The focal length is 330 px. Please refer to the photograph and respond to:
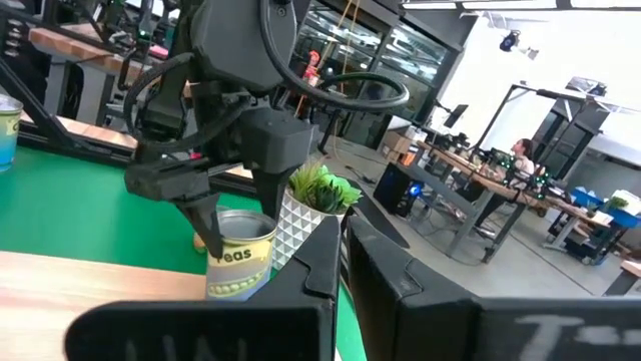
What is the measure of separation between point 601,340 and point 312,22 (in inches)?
206.41

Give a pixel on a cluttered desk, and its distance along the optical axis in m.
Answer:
[476, 168], 3.136 m

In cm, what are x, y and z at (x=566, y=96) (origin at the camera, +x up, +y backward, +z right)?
(90.9, -360.1, 277.7)

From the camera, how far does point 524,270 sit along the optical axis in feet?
11.963

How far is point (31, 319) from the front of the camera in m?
0.265

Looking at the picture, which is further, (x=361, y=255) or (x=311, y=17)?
(x=311, y=17)

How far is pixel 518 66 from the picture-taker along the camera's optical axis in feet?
16.076

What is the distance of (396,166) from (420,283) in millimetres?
3834

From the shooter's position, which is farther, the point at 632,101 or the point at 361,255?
the point at 632,101

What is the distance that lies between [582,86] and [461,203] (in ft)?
10.087

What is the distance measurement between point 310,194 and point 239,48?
0.334m

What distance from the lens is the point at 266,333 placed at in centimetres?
3.6

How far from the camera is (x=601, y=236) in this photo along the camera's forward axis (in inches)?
179.62

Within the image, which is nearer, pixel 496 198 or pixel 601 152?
pixel 496 198

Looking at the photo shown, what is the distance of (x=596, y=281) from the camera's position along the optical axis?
14.484ft

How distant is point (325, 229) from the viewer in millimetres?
94

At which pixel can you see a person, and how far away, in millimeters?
(521, 151), 3495 millimeters

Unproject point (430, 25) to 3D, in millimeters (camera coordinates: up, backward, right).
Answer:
(2421, -5137, 1775)

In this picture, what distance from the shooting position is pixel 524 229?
526.0 cm
